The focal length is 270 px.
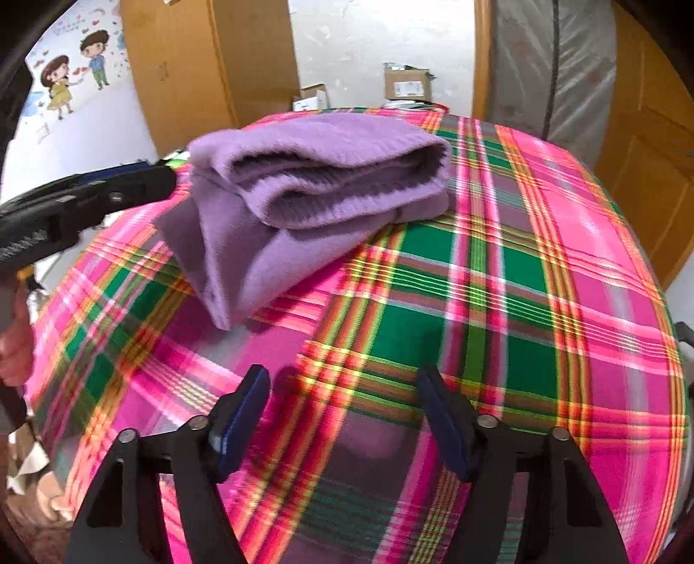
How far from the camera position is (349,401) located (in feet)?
0.403

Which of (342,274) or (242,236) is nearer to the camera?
(242,236)

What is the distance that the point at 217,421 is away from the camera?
0.071 m

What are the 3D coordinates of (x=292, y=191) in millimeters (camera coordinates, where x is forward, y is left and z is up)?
(138, 30, 59)

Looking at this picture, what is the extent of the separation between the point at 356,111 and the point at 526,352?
562 millimetres

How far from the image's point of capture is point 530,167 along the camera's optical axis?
10.81 inches

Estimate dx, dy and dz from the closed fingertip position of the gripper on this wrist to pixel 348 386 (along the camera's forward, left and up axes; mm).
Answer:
(-2, 0, -8)

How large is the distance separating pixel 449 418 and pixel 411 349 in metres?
0.062

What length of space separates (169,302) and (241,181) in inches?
4.65

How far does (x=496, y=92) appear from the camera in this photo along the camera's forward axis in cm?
96.7

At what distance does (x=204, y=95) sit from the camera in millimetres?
824

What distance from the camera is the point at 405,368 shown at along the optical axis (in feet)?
0.430

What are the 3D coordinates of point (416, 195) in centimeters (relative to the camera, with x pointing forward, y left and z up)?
(16.6, -4.7, 6.9)

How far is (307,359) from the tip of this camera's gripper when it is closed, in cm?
2.4

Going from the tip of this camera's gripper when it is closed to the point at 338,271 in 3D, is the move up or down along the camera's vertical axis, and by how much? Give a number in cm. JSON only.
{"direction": "up", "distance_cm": 5.4}

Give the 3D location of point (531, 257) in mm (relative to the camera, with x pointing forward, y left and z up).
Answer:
(172, -145, 32)

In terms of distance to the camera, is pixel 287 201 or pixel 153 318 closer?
pixel 287 201

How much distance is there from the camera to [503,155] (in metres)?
0.296

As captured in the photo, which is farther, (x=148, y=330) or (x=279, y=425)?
(x=148, y=330)

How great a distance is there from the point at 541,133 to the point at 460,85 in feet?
1.994

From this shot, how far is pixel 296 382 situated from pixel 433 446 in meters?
0.075

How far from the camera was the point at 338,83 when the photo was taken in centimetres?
110.8

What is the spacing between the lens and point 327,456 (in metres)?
0.107

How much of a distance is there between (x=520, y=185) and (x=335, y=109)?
458 mm

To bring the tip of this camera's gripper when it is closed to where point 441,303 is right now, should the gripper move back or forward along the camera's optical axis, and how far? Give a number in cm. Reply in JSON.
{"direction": "forward", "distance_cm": 2.4}

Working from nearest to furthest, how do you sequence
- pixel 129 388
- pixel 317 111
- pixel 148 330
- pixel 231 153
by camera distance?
1. pixel 231 153
2. pixel 129 388
3. pixel 148 330
4. pixel 317 111

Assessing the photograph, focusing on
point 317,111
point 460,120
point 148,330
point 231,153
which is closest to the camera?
point 231,153
